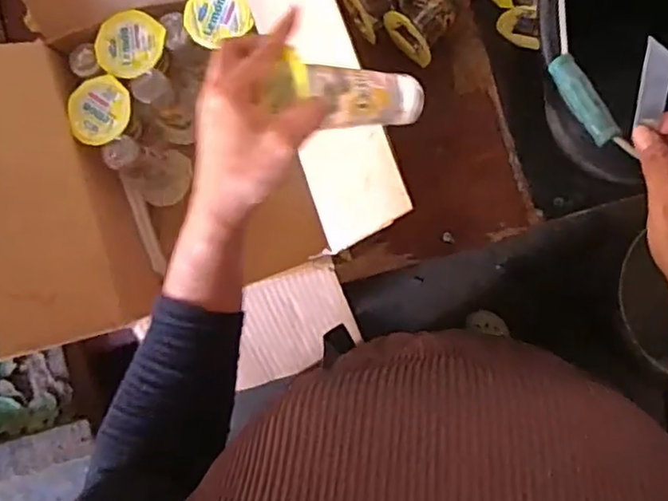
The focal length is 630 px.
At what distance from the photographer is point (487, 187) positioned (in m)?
0.760

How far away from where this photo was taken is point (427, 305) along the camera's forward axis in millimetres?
1470

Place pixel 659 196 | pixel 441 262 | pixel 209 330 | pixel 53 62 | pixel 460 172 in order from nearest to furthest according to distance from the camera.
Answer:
pixel 659 196
pixel 209 330
pixel 53 62
pixel 460 172
pixel 441 262

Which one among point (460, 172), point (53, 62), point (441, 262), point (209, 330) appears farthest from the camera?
point (441, 262)

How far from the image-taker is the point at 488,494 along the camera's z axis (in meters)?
0.357

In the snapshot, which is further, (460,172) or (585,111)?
(460,172)

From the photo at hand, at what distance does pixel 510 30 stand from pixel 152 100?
42.1 cm

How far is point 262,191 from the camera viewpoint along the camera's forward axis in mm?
429

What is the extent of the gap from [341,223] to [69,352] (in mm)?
402

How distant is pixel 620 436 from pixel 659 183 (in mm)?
173

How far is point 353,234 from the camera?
61.7 centimetres

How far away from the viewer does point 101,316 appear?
0.684 metres

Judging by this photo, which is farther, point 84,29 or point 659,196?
point 84,29

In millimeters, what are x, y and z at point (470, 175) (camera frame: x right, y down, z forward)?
(168, -93, 769)

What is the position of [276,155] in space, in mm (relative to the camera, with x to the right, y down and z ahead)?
(-38, -63, 422)

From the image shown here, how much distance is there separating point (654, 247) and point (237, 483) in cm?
30.6

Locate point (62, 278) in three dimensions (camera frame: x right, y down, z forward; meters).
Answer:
(-0.278, 0.029, 0.666)

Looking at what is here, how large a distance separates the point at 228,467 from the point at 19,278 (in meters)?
0.407

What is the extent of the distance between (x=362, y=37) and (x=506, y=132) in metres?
0.214

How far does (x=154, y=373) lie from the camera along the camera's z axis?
0.439 meters

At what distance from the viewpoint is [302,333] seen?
68.7cm

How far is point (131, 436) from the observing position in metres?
0.429

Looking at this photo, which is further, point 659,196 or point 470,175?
point 470,175
